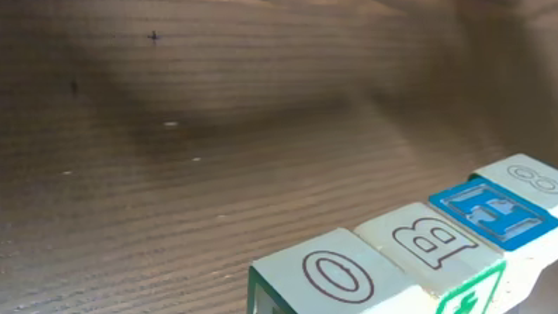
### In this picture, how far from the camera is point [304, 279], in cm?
10.0 cm

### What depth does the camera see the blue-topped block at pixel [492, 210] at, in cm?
13.5 cm

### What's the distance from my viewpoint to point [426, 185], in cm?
27.7 cm

